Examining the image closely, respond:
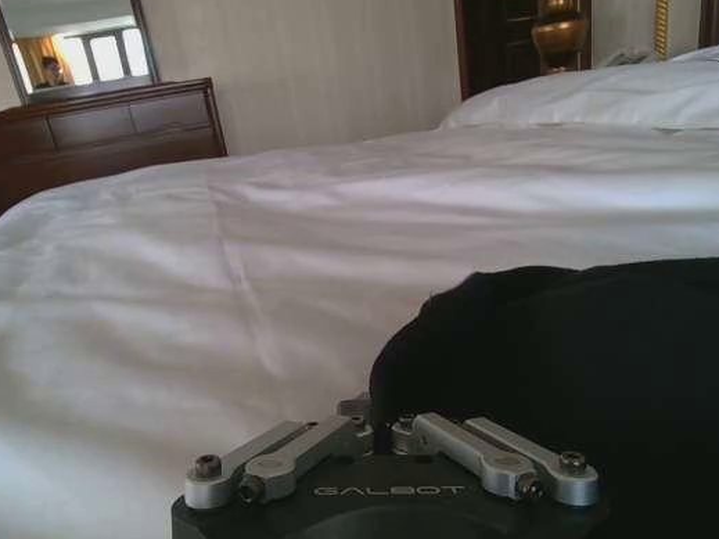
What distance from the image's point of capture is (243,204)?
0.69 meters

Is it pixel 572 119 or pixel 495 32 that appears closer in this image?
pixel 572 119

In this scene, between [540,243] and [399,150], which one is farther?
[399,150]

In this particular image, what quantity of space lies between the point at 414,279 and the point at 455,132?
2.902 ft

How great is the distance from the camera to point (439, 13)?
11.072 ft

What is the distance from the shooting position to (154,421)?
0.788 feet

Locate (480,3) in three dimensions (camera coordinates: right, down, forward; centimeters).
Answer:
(70.8, -156.5, 325.7)

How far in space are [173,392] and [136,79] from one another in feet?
10.02

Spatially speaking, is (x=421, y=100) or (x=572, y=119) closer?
(x=572, y=119)

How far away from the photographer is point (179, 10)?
9.583 ft

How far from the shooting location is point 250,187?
78.9 centimetres

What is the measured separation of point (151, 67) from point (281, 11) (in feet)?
2.60

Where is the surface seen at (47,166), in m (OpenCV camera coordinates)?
(-1.441, -0.475, 2.479)

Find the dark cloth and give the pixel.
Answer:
(618, 387)

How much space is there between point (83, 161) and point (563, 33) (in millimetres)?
2160

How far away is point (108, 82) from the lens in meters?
2.86

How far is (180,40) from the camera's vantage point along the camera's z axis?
2.96 metres

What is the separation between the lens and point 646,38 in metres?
2.13
